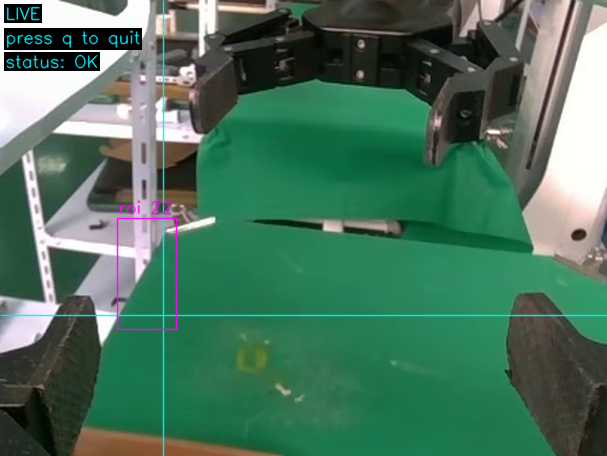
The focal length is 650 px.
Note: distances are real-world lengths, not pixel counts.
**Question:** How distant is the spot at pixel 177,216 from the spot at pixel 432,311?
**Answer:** 93.9cm.

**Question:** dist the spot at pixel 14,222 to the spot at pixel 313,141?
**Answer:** 150.5cm.

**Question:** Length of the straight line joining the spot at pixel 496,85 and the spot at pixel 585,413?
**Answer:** 19.1cm.

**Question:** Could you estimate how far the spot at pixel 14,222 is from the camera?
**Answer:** 236.0cm.

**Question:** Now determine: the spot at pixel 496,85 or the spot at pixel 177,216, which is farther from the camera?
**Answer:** The spot at pixel 177,216.

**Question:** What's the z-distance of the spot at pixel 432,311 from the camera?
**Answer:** 77.7cm.

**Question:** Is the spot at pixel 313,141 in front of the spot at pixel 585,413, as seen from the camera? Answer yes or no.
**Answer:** No.

